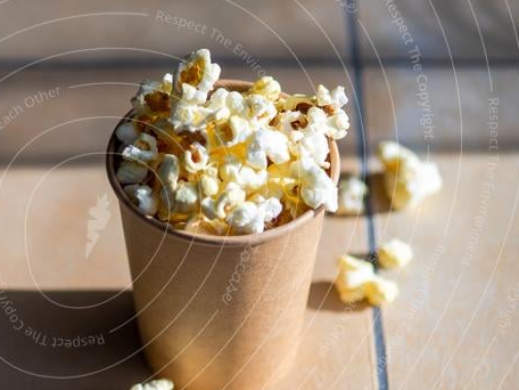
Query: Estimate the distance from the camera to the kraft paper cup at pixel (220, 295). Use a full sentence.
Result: The camera is 74.3 cm from the kraft paper cup at pixel (220, 295).
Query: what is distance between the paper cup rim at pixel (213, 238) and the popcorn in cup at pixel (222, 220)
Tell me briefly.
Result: Looks like 1.1 cm.
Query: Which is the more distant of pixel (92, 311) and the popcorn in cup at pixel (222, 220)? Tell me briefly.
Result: Pixel (92, 311) lies farther out.
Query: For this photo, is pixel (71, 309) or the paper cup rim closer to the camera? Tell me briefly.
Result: The paper cup rim, it seems.
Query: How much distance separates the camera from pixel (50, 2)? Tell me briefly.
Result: Pixel (50, 2) sits about 97.2 cm away.
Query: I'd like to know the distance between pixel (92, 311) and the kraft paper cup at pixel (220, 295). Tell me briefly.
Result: Looks like 10.6 cm.
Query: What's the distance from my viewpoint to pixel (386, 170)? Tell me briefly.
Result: 87.2 cm from the camera.
